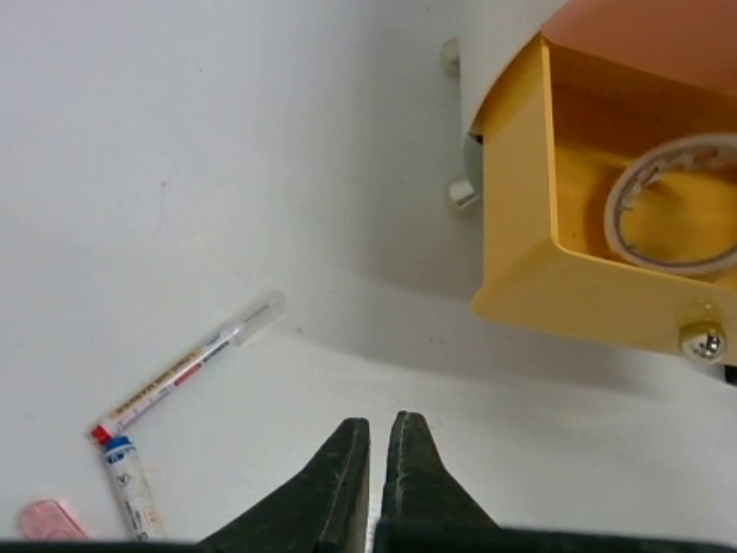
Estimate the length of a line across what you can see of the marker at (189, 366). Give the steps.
True span ≈ 13.6 cm
Edge pixels: (93, 438), (284, 295)
Apparent span = √((284 − 93)² + (438 − 295)²) = 239 px
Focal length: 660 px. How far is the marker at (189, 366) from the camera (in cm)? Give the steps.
Depth = focal length × true span / apparent span = 660 × 13.6 / 239 = 37.6 cm
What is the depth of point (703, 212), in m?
0.410
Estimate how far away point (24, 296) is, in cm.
36.1
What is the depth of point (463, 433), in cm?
41.8
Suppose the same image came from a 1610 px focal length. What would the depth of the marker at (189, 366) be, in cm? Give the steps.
Depth = focal length × true span / apparent span = 1610 × 13.6 / 239 = 91.6 cm
